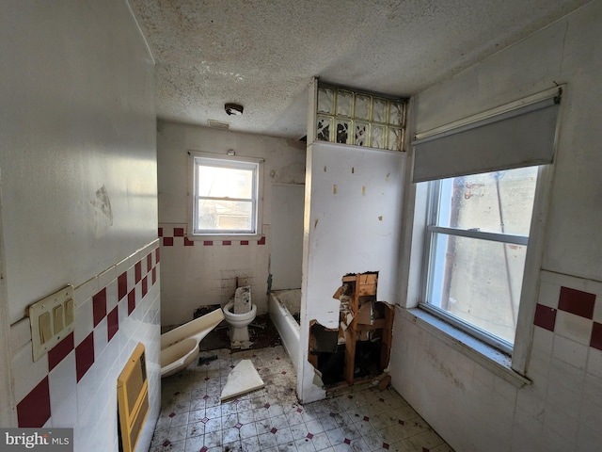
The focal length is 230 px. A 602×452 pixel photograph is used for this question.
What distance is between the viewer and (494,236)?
1307mm

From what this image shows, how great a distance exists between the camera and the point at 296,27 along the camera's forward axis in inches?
43.8

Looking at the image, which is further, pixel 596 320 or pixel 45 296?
pixel 596 320

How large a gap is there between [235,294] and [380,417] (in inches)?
65.9

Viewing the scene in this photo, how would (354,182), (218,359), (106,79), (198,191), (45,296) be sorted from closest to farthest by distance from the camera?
1. (45,296)
2. (106,79)
3. (354,182)
4. (218,359)
5. (198,191)

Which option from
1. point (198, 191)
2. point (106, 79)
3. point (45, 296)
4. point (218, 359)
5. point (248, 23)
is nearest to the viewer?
point (45, 296)

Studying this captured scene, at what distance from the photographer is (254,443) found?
141cm

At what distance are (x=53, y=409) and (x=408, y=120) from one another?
7.39 ft

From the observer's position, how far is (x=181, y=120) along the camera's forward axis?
2.40m

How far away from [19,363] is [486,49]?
2.07 meters

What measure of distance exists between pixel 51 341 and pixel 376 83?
6.45 ft

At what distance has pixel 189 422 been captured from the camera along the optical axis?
1.54m

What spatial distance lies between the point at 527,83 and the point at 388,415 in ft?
7.02

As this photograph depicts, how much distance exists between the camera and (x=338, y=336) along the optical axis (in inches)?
71.0

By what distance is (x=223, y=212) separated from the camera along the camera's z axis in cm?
282

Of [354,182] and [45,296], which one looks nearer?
[45,296]

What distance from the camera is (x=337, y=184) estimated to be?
167 cm

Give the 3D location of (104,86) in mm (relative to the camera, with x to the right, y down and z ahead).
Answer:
(-649, -462, 766)

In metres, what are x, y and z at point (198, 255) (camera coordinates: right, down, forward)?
(-1.18, 0.34, 2.69)

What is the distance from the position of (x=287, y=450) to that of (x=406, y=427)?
804mm

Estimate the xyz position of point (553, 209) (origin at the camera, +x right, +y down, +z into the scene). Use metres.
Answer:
(1.12, -0.07, 1.03)

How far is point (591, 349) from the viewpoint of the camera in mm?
914

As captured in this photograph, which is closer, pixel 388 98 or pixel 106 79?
pixel 106 79
